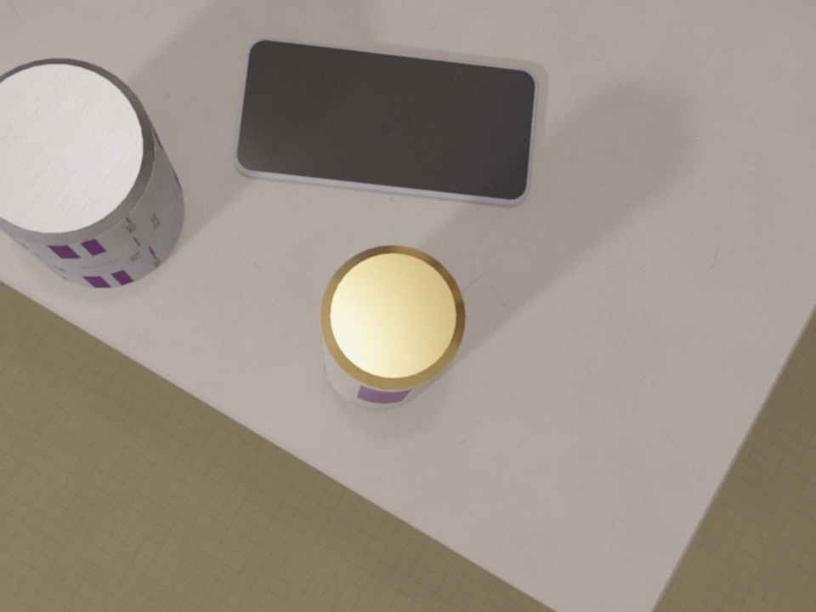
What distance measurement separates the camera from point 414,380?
446 millimetres

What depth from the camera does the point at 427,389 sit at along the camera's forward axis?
0.58 metres

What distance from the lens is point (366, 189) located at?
585 mm

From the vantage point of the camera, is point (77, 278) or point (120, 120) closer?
point (120, 120)

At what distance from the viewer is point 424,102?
589 mm

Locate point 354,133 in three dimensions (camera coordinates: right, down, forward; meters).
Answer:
(-0.025, -0.082, 0.585)

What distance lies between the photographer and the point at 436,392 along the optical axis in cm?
57.8

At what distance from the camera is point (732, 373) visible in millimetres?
589

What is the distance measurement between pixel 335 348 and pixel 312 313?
137 mm

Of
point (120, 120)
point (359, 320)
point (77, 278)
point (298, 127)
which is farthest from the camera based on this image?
point (298, 127)

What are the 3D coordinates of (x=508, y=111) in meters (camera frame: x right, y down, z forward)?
(0.048, -0.093, 0.592)

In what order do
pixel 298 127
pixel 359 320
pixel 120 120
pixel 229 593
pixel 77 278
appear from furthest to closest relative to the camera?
pixel 229 593 > pixel 298 127 > pixel 77 278 > pixel 120 120 > pixel 359 320

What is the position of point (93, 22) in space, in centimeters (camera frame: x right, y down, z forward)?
(-15.0, -13.5, 59.3)

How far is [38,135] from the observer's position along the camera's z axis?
1.548 ft

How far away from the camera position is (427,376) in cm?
44.6

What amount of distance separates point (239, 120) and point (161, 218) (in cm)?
8.2

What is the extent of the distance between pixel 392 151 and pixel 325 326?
16.2 cm

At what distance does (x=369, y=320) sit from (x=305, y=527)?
0.78 meters

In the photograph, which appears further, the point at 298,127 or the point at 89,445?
the point at 89,445

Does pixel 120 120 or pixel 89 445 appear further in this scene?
pixel 89 445

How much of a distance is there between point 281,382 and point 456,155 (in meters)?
0.13

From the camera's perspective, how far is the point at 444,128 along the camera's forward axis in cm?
58.8

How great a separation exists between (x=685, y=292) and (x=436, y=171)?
0.13m
